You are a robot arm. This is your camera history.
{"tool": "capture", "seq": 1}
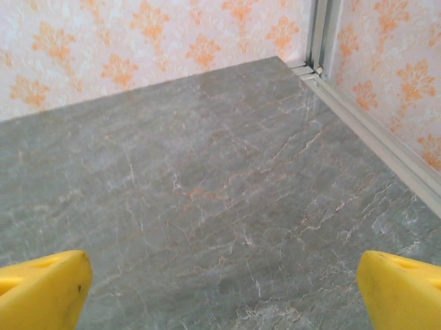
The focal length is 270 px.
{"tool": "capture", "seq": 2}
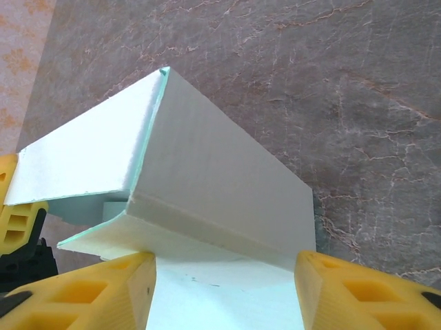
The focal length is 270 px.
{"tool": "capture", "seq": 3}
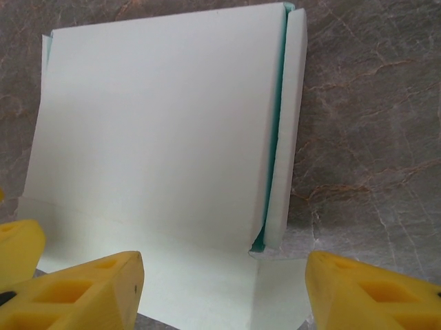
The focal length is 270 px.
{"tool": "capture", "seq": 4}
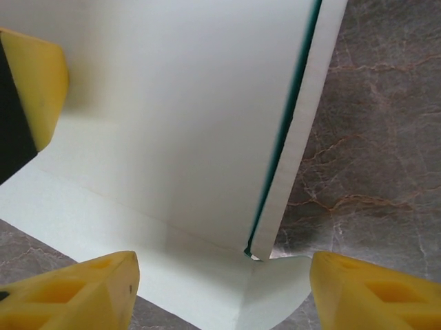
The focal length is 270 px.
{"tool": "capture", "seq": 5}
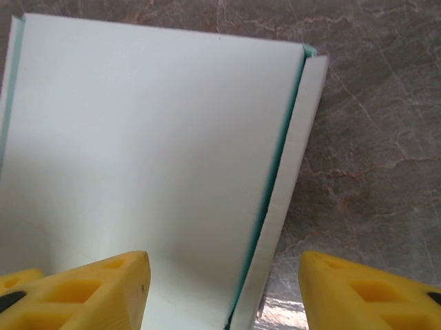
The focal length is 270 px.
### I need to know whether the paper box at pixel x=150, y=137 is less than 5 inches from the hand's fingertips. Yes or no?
Yes.

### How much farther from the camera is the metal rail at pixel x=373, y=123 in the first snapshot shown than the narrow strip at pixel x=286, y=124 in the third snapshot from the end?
10.1 inches.

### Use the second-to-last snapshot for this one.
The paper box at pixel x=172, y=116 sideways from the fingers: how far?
Left: 0.7 inches.

